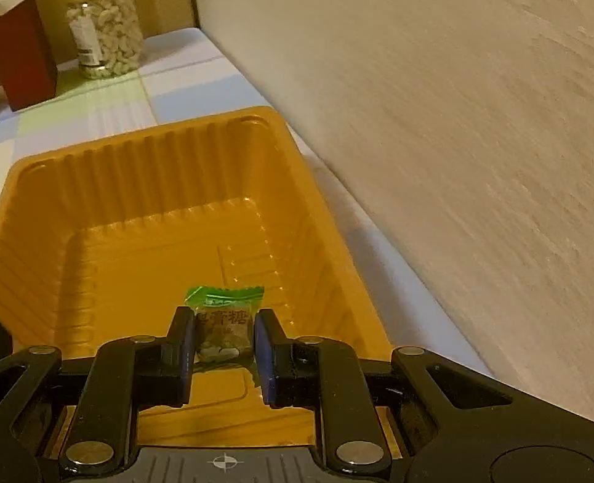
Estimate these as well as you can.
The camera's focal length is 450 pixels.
Measure the straight-line distance from the green-wrapped candy at pixel (x=224, y=326) to the point at (x=565, y=116). In m, please.
A string stretched from the green-wrapped candy at pixel (x=224, y=326) to the point at (x=565, y=116) would measure 0.148m.
Tell me how far into the scene the green-wrapped candy at pixel (x=224, y=326) sits, measured from the camera. In m, please.
Judging by eye, the green-wrapped candy at pixel (x=224, y=326) is 0.135m from the camera.
Which is farther away in this picture, the point at (x=148, y=133) or the point at (x=523, y=319)?
Looking at the point at (x=148, y=133) and the point at (x=523, y=319), the one further back is the point at (x=148, y=133).
Of the point at (x=556, y=217) and the point at (x=382, y=292), is the latter farther from the camera? Answer yes or no.
Yes
depth of the point at (x=505, y=324)
In m, please.
Along the camera's viewing axis, the point at (x=505, y=324) is 0.229m out.
How far is the point at (x=565, y=116) from me, looking through this camera in m?
The picture puts the point at (x=565, y=116) at a depth of 0.154m.
What depth would a depth sensor at the camera report for the point at (x=246, y=434) in m?
Relative to the camera, the point at (x=246, y=434) sits at a depth of 0.226m.
Using depth, how far is the point at (x=556, y=217) from the point at (x=523, y=319) in m?
The straight-line distance between the point at (x=556, y=217) and the point at (x=523, y=319) is 0.061m.
